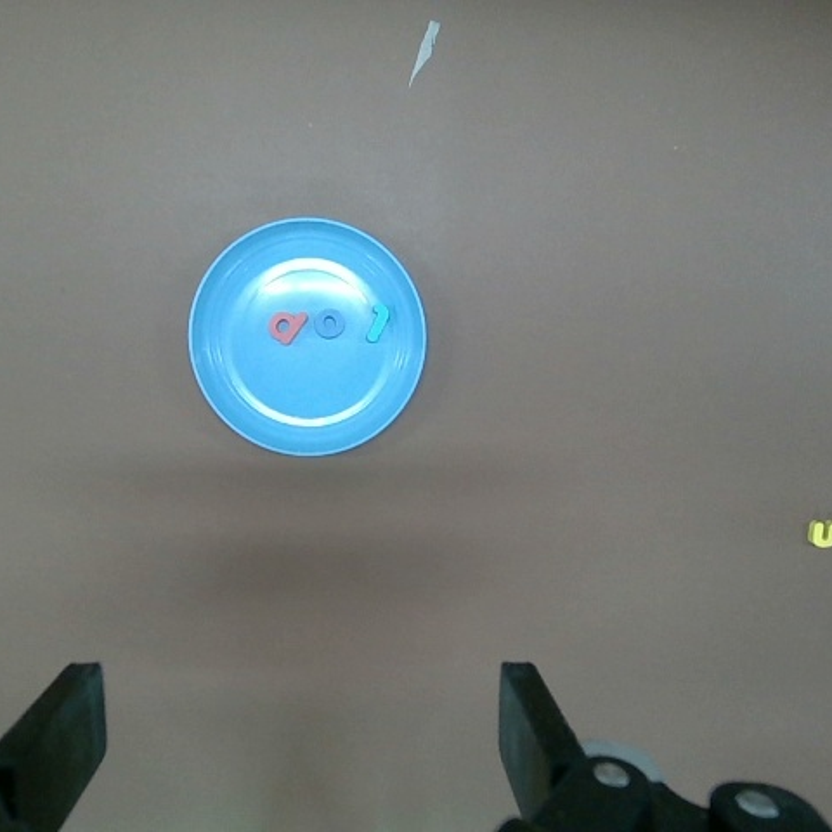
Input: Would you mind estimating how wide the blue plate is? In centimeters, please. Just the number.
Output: 20
